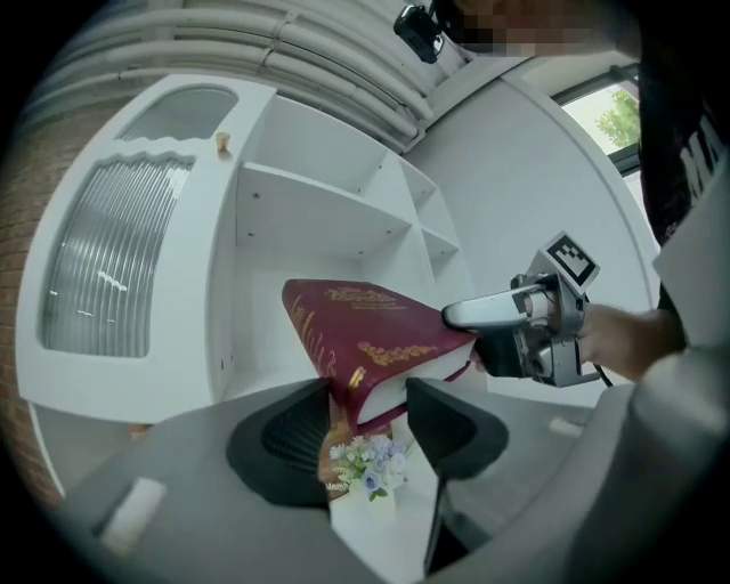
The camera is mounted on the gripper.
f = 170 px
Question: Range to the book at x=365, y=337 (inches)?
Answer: 4.7

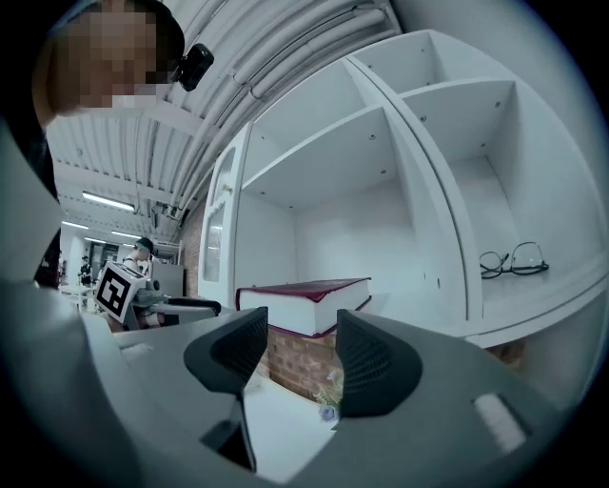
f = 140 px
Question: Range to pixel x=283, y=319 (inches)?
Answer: 6.0

